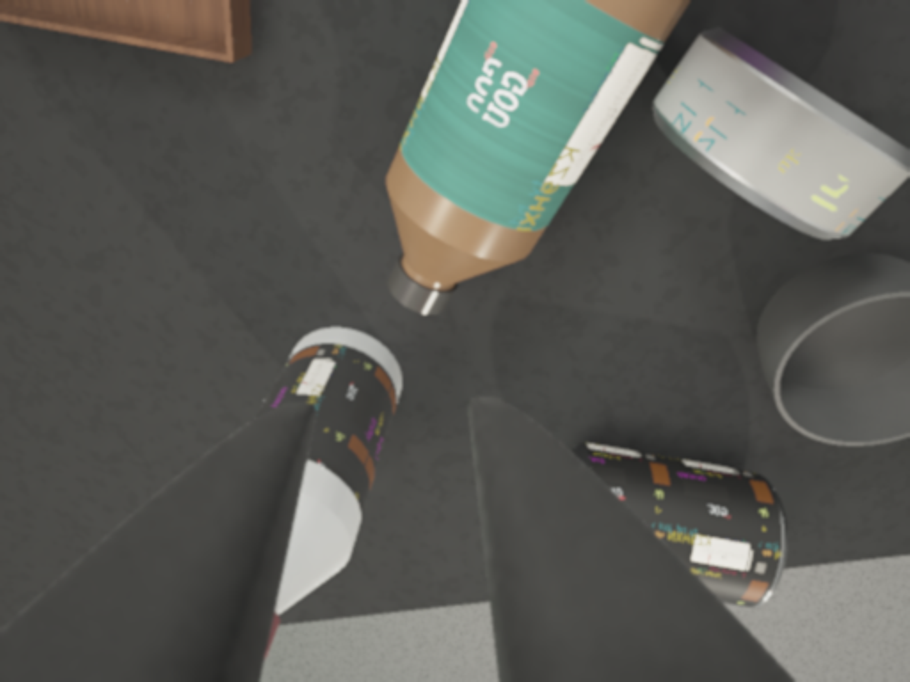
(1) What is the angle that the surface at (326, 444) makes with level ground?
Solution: 90 deg
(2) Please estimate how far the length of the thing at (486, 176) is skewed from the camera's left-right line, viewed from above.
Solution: 64 deg
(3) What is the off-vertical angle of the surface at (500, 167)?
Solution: 86 deg
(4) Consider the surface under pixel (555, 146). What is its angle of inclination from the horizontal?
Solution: 28 deg
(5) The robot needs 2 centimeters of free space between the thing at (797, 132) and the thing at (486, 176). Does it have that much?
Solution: no
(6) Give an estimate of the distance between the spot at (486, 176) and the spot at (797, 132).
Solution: 10 centimeters
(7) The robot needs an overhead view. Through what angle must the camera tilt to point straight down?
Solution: 35 deg
